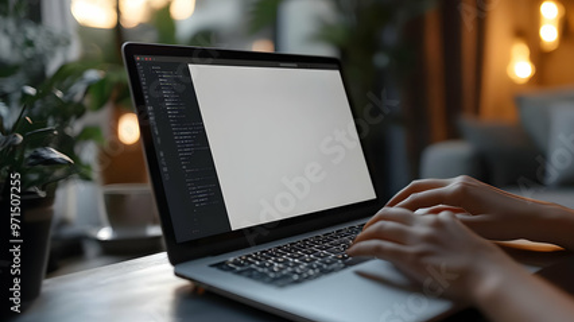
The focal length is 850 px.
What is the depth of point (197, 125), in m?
1.08
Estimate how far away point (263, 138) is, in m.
1.16
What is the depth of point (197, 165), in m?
1.06
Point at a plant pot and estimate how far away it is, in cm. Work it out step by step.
Pixel: (35, 241)
Edge pixels: (31, 301), (38, 194)
Apparent size = sqrt((38 - 31)**2 + (301 - 194)**2) = 107 px
True size ~ 11.9 cm
Distance from the camera = focal length * true size / apparent size = 850 * 11.9 / 107 = 94.5 cm
